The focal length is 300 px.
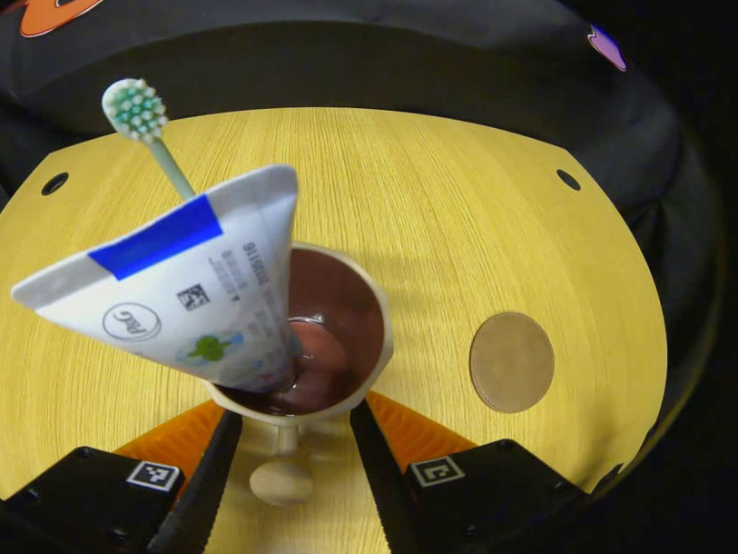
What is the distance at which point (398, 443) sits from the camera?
9.3cm

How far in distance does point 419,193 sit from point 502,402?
23.9 centimetres

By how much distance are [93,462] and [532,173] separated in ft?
1.821

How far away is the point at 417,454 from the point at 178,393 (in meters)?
0.162

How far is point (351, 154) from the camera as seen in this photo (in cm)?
31.9

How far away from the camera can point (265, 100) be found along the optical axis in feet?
1.105

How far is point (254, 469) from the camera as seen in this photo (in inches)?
5.37

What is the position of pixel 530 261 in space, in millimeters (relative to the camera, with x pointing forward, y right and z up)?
(279, 177, 19)

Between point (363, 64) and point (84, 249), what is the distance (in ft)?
1.453

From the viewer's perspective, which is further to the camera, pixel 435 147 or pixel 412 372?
pixel 435 147

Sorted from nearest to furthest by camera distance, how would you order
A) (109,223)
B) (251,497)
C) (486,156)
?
(251,497) < (109,223) < (486,156)

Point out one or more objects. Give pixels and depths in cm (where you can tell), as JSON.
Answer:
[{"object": "cup", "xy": [315, 344]}, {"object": "desktop", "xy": [447, 199], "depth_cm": 30.1}, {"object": "toothpaste", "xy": [183, 294]}]

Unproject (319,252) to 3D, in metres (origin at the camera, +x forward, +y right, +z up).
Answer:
(0.116, -0.020, 0.012)

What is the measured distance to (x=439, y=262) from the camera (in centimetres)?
25.2

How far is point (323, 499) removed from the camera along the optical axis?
135 mm

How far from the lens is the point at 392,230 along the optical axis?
26.1cm

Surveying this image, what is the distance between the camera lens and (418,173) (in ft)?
1.045

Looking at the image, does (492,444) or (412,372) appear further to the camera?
(412,372)
